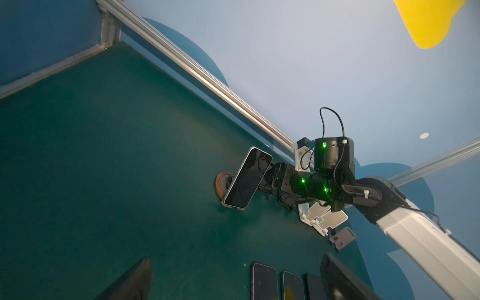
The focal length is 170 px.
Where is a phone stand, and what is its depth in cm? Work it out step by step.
Pixel: (220, 185)
Edges: (217, 194), (227, 172)
Apparent size = sqrt((227 - 217)^2 + (194 - 172)^2) = 24 px
Physical size ≈ 6.4 cm
Depth = focal length * physical size / apparent size = 170 * 6.4 / 24 = 45.3 cm
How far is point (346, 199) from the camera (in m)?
0.289
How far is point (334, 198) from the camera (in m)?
0.305
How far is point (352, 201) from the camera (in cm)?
27.6
